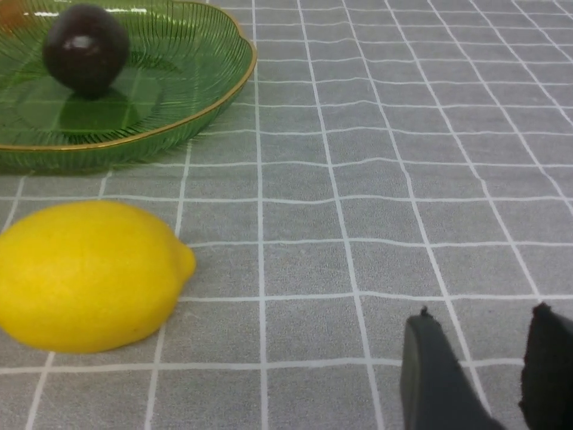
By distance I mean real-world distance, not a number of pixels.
the point at (447,162) ↔ the point at (117,191) distance: 8.4 inches.
depth order the point at (204,60) vs the point at (244,74) - farther: The point at (204,60).
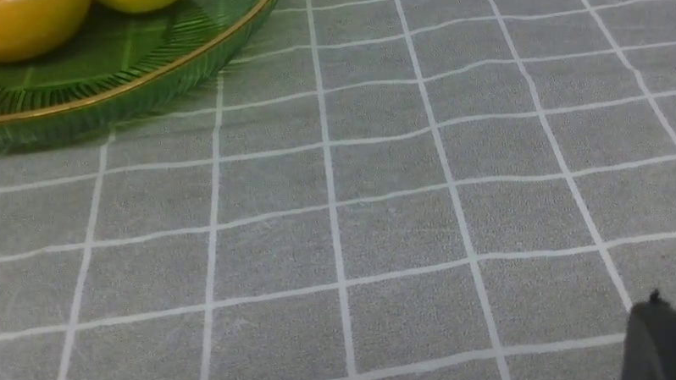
the point at (571,198) ↔ the point at (151,57) distance: 8.7 inches.
depth order the point at (54,210) vs the point at (151,57) - farther: The point at (151,57).
